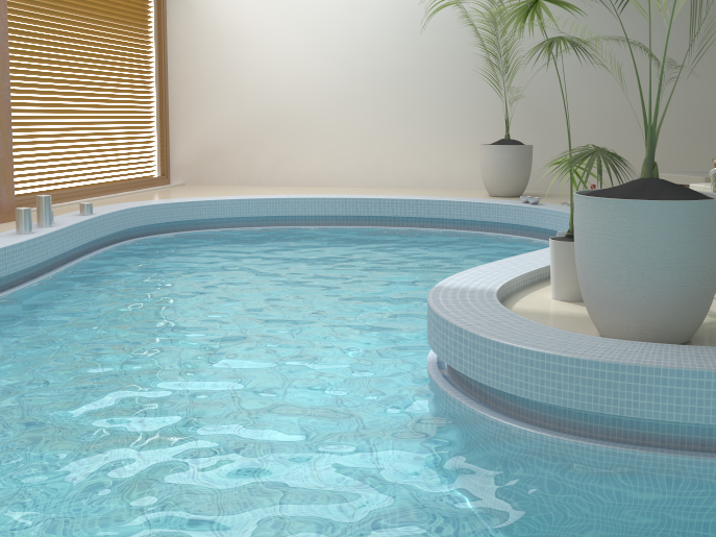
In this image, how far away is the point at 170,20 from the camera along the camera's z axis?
1298 centimetres

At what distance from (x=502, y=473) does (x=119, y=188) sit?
946cm

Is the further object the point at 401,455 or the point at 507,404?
the point at 507,404

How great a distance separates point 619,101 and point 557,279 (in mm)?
7633

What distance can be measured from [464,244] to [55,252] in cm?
377

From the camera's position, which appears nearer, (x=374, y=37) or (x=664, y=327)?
(x=664, y=327)

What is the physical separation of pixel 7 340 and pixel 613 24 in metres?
9.07

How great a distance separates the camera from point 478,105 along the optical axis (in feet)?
40.2

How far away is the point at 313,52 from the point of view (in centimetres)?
1262

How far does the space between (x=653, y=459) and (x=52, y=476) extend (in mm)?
2133

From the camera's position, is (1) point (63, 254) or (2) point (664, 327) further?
(1) point (63, 254)

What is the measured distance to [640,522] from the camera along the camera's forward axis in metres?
2.85

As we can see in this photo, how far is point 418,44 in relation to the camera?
40.3ft

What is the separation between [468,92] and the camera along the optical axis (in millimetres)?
12248

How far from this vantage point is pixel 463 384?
14.0 feet

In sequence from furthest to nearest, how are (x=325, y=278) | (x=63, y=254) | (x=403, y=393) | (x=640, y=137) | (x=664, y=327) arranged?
(x=640, y=137), (x=63, y=254), (x=325, y=278), (x=403, y=393), (x=664, y=327)

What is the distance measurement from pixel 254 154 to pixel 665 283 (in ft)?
32.1

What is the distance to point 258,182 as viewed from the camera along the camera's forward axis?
42.9 feet

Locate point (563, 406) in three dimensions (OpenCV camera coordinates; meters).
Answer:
(0.79, 0.53, 3.56)

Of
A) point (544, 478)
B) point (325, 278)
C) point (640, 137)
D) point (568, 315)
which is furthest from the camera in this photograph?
point (640, 137)

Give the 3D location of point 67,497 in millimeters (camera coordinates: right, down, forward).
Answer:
(-944, 743, 3099)

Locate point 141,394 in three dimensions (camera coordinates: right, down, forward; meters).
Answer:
(-0.96, 0.56, 4.21)

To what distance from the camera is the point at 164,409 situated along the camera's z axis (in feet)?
13.1
